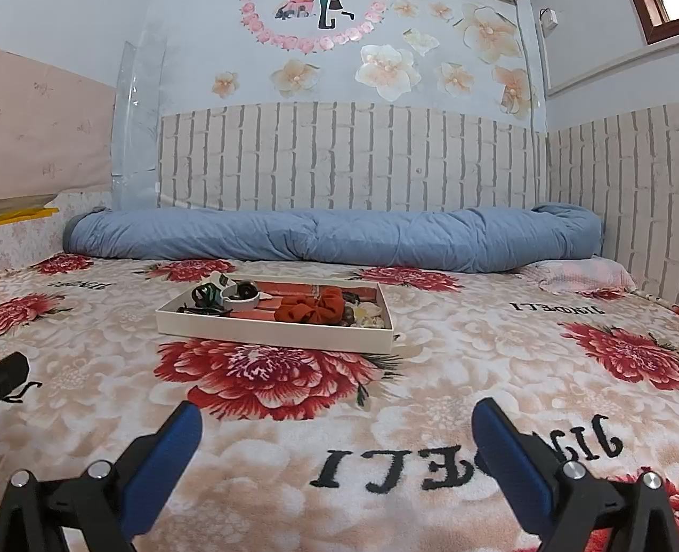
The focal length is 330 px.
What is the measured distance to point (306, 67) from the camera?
4.066 feet

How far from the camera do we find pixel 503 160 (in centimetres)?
130.6

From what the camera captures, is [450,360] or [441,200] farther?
[441,200]

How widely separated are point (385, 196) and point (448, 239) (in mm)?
491

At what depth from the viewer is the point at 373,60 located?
122.7 centimetres

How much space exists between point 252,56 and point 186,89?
1.141 feet

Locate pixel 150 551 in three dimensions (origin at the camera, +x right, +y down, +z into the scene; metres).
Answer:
(-0.103, 0.145, 0.107)

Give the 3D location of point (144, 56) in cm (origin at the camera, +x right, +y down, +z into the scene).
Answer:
(-97.2, -114.5, 116.8)

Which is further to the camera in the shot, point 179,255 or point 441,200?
point 441,200

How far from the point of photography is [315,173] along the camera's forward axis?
1.344 metres

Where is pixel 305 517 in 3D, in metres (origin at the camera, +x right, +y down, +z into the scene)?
(-0.020, 0.144, 0.159)

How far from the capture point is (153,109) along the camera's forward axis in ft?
4.123

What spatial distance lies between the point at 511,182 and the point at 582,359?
46.96 inches

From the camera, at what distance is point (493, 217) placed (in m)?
0.985

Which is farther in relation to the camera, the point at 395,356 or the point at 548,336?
the point at 548,336

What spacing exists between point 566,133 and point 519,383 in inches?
53.70

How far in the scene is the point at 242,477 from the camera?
18.9 centimetres

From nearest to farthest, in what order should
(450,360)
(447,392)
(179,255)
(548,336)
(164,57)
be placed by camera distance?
(447,392) < (450,360) < (548,336) < (179,255) < (164,57)

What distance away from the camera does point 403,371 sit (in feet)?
1.190

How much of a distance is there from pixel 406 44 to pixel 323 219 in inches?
38.10

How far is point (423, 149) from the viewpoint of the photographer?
4.303ft

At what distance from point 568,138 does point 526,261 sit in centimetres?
73.2

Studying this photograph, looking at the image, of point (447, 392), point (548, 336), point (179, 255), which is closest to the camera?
point (447, 392)
